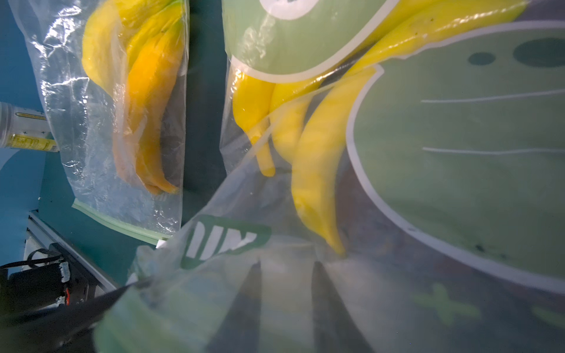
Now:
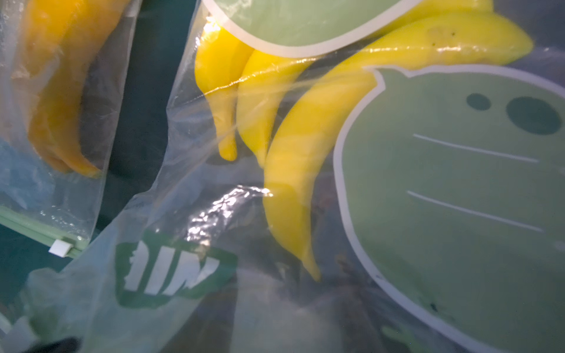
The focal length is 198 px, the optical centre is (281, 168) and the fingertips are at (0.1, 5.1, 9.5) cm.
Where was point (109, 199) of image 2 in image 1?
[187, 208]
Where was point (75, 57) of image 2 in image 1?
[155, 112]
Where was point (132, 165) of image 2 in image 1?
[197, 179]
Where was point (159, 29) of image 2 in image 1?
[201, 78]
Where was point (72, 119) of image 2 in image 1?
[157, 155]
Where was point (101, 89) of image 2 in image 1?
[172, 130]
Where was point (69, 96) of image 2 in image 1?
[154, 139]
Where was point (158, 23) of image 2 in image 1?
[199, 75]
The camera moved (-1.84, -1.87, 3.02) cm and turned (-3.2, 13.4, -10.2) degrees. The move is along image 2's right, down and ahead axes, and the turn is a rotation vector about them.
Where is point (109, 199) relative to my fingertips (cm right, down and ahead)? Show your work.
Same point in image 1: (187, 208)
Lens distortion: small, but non-square pixels can throw off triangulation
Depth by eye ~ 17.0 cm
Right of the camera = (x - centre x) * depth / focal length = (109 - 281) * 17.0 / 198 = -14.8 cm
Down from the camera = (y - centre y) * depth / focal length = (199 - 168) * 17.0 / 198 = 2.7 cm
Offset = (right, down, depth) - fingertips = (-14.8, 2.7, 17.0) - (0.1, 5.1, 9.5) = (-14.9, -2.4, 7.5) cm
Between the fingers? no
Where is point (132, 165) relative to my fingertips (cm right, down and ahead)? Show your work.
Same point in image 1: (197, 179)
Lens distortion: small
Corrected for the turn = (197, 179) rotated by (3.2, -13.4, 10.2) degrees = (136, 147)
Parallax in y = 147 - 165 = -18 px
Pixels from centre = 147 - 168 = -21 px
Depth = (focal length * move down - pixels from centre * move ahead) / parallax = (198 * (-1.87) - (-21) * 3.02) / (-18) = (-370.26 - (-63.42)) / (-18) = -306.84 / (-18) = 17.0 cm
Right of the camera = (x - centre x) * depth / focal length = (132 - 281) * 17.0 / 198 = -12.8 cm
Down from the camera = (y - centre y) * depth / focal length = (165 - 168) * 17.0 / 198 = -0.3 cm
Offset = (right, down, depth) - fingertips = (-12.8, -0.3, 17.0) - (0.1, 5.1, 9.5) = (-12.9, -5.4, 7.5) cm
Between the fingers? no
